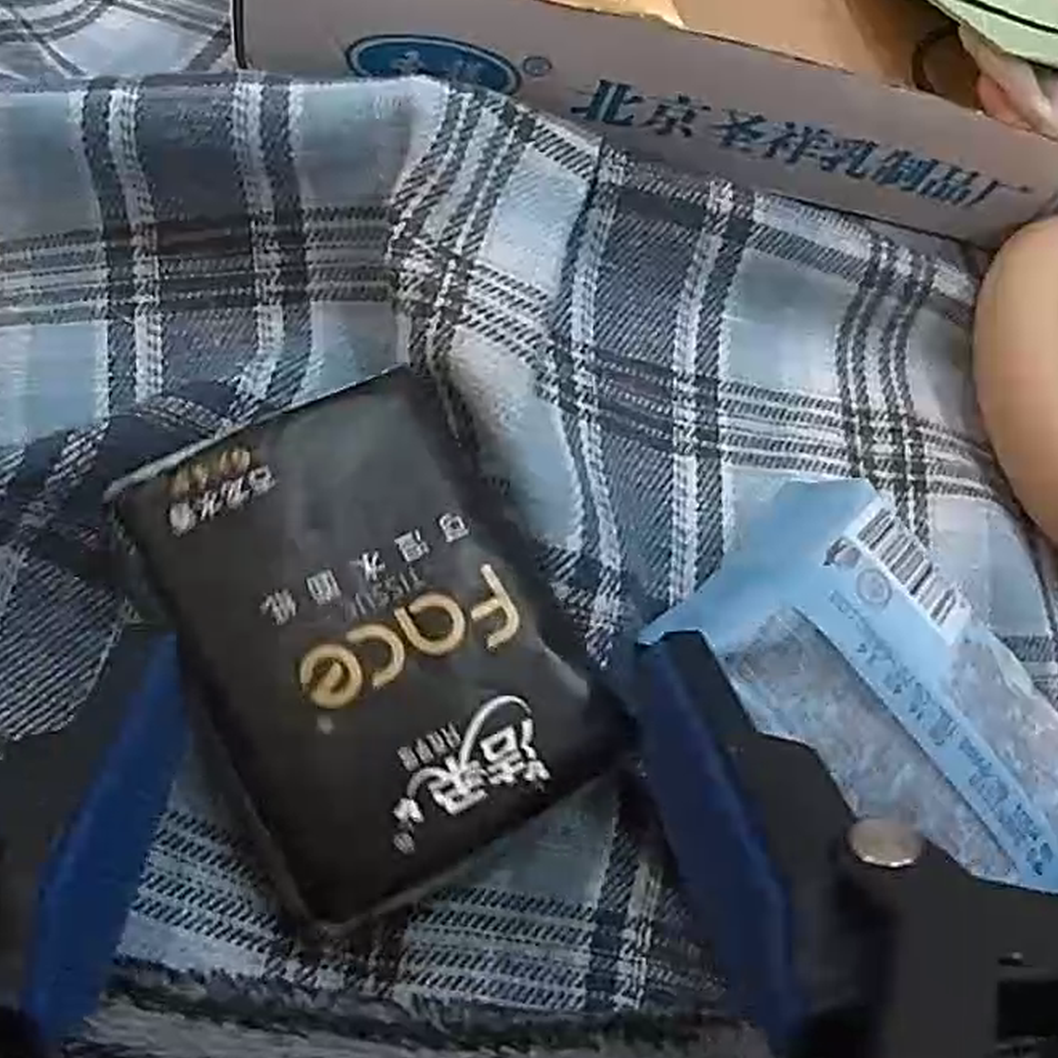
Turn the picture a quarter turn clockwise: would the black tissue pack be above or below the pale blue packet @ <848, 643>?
Above.
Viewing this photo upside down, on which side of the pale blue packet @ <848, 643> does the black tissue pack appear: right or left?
Right.
